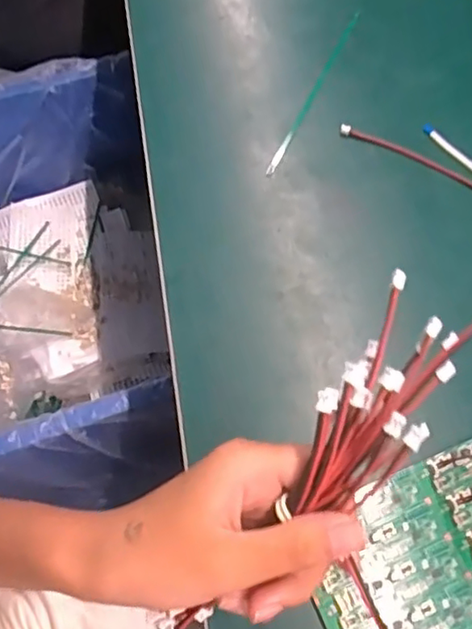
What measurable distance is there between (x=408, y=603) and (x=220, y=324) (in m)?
0.203

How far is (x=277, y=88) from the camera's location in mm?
481

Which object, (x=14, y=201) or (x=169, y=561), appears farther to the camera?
(x=14, y=201)

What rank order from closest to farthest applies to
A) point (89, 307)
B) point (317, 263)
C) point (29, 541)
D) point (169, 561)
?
point (169, 561)
point (29, 541)
point (317, 263)
point (89, 307)

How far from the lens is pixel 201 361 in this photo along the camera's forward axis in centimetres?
40.3

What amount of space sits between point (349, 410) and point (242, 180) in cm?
25.9

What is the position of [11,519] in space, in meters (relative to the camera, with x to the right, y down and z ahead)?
(-0.099, 0.090, 0.264)

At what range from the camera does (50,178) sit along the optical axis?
0.794m

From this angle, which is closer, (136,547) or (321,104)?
(136,547)

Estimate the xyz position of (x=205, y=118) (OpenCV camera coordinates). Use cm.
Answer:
(-2.3, -14.9, 45.9)

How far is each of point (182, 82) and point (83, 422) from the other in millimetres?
295

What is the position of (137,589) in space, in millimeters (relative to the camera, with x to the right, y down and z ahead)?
(-37, 103, 221)

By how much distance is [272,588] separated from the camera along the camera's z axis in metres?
0.227

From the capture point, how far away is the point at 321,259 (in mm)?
418

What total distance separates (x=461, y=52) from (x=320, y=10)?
123mm

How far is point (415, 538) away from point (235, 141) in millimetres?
300

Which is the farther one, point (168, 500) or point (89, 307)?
point (89, 307)

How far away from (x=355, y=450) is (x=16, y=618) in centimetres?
32.5

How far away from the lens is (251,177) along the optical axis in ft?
1.453

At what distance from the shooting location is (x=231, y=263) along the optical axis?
418 millimetres

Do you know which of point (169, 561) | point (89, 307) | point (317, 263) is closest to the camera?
point (169, 561)

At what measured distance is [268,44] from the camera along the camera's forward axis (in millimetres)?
503

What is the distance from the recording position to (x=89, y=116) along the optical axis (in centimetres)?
71.1
